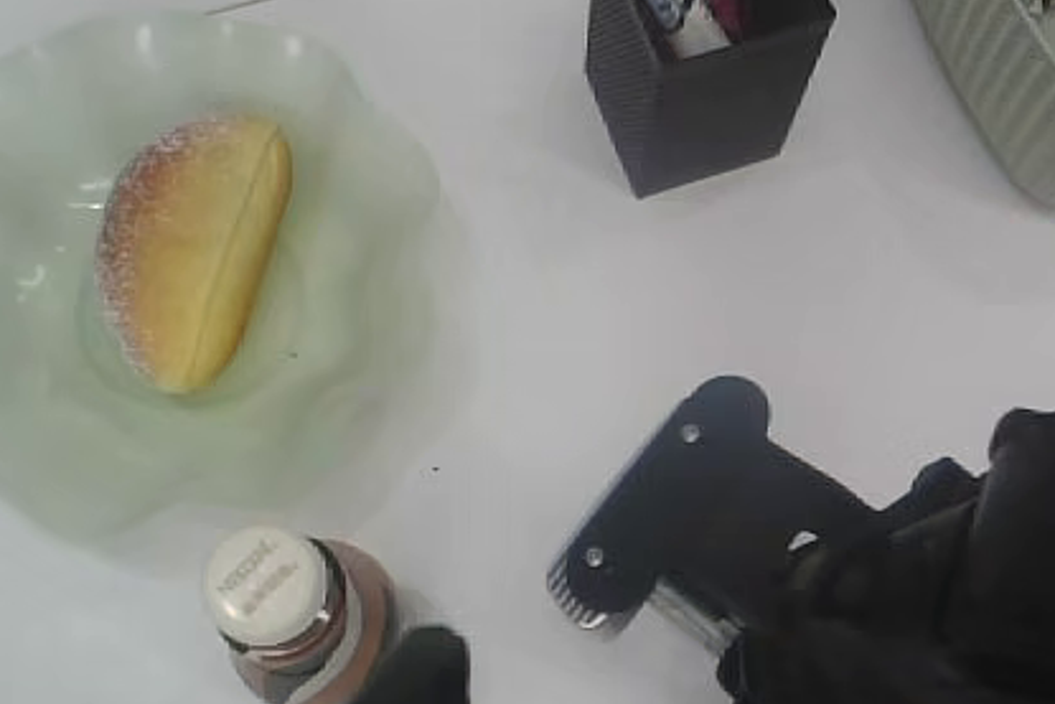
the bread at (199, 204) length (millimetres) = 107
